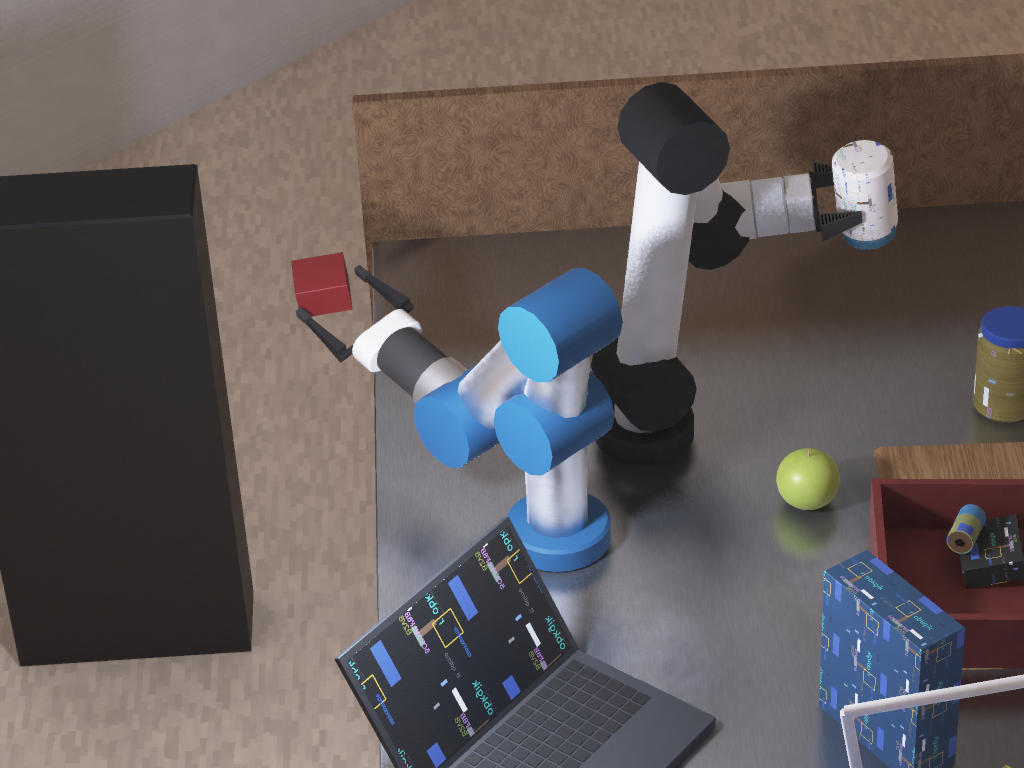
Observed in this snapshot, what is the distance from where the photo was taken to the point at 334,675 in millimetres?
4109

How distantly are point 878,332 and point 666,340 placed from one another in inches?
16.72

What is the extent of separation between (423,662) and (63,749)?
122.0 cm

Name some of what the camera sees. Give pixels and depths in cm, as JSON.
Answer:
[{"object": "jar", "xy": [866, 192], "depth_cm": 332.7}, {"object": "block", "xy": [322, 284], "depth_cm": 339.4}]

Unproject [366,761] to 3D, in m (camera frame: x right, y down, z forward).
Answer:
(-0.218, 0.566, 3.953)

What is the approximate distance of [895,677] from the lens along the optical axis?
286.3cm

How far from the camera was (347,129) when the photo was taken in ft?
17.885

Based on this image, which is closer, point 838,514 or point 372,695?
point 372,695

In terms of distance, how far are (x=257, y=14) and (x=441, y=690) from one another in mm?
2860

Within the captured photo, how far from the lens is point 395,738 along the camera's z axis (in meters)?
2.916

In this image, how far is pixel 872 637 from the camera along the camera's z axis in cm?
287.4

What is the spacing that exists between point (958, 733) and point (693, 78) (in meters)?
1.144

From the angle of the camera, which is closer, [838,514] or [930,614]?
[930,614]

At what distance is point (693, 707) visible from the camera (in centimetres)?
302.0

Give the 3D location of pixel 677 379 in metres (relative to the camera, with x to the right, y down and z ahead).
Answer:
(0.210, -0.006, 3.350)

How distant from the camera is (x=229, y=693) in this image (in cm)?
408.6

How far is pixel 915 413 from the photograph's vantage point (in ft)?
11.384

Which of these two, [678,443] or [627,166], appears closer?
[678,443]
